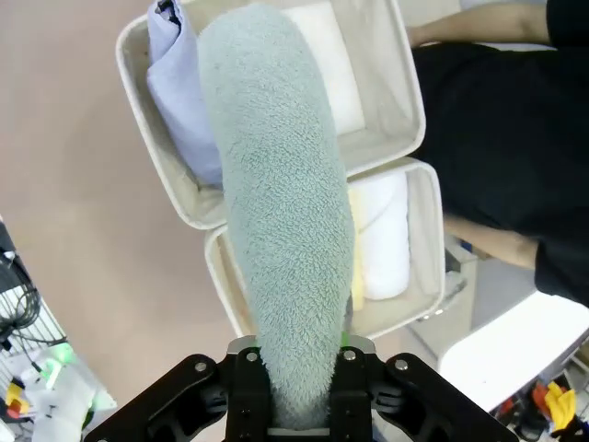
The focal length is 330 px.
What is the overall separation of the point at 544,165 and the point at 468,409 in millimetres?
384

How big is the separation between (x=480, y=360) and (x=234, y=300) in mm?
814

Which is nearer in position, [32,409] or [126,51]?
[126,51]

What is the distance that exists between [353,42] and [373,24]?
6.2 centimetres

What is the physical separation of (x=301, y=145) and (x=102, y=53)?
0.383m

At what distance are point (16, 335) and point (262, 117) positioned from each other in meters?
0.833

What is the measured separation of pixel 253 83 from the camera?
13.7 cm

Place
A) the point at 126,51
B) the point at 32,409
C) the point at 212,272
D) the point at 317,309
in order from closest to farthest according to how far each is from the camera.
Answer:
1. the point at 317,309
2. the point at 126,51
3. the point at 212,272
4. the point at 32,409

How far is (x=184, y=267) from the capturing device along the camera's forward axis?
1.567 feet

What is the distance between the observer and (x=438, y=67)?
46.8cm

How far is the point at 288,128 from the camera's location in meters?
0.129

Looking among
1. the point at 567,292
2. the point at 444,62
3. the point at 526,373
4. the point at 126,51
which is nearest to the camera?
the point at 126,51

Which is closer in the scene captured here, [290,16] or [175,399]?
[175,399]

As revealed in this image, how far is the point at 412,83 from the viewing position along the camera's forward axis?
326 millimetres

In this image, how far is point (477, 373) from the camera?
33.44 inches

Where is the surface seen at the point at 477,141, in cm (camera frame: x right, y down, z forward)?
(25.8, -12.3, 41.6)

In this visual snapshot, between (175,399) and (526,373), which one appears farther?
(526,373)

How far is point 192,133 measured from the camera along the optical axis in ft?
1.069

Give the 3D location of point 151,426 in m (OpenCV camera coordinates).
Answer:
(-0.040, 0.055, 0.075)

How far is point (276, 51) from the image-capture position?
0.144 metres

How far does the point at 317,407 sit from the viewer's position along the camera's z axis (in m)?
0.092

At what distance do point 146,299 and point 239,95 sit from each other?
43.5 centimetres

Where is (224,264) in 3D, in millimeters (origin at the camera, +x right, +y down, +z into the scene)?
(-81, 42, 375)
